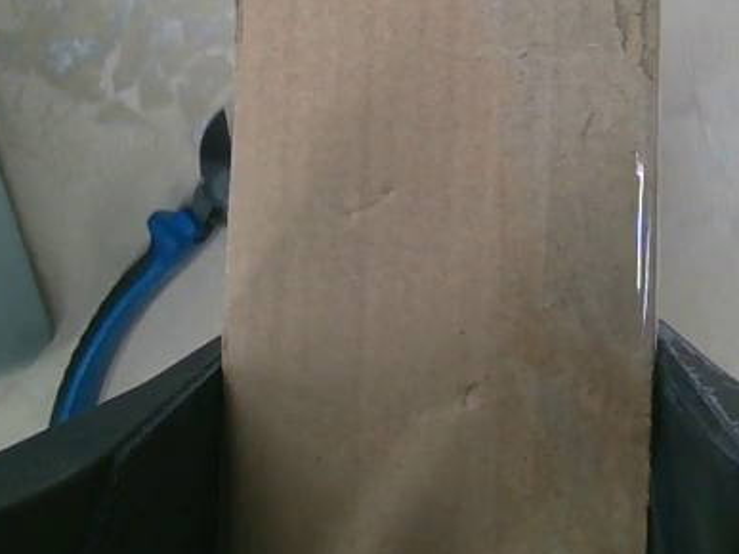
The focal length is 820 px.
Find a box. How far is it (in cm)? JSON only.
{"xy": [438, 354], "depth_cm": 11.3}
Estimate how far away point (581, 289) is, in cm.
11.2
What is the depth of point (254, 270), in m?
0.116
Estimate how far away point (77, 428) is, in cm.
9.2
